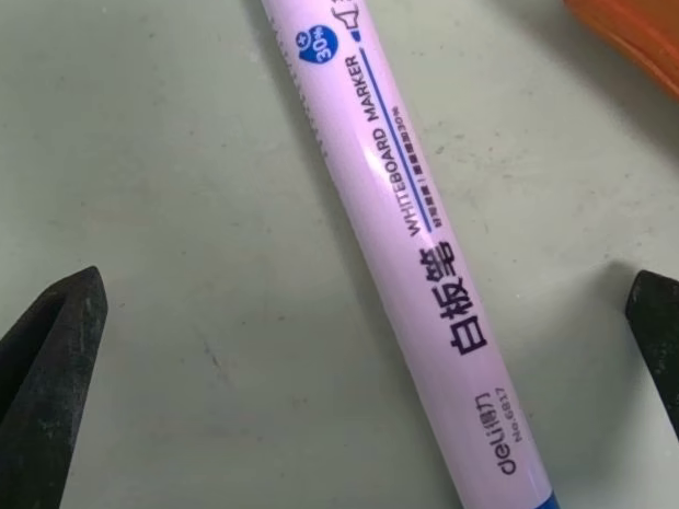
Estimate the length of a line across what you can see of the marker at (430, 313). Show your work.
True size ≈ 1.5 cm
Edge pixels: (393, 328), (478, 295)
Apparent size = √((478 − 393)² + (328 − 295)²) = 91 px
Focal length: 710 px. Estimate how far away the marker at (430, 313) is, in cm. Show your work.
Distance = focal length × true size ÷ apparent size = 710 × 1.5 ÷ 91 = 11.7 cm
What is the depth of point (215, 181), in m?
0.133
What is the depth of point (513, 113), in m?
0.128
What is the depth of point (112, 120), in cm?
13.4
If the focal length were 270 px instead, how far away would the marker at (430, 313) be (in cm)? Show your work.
Distance = focal length × true size ÷ apparent size = 270 × 1.5 ÷ 91 = 4.5 cm
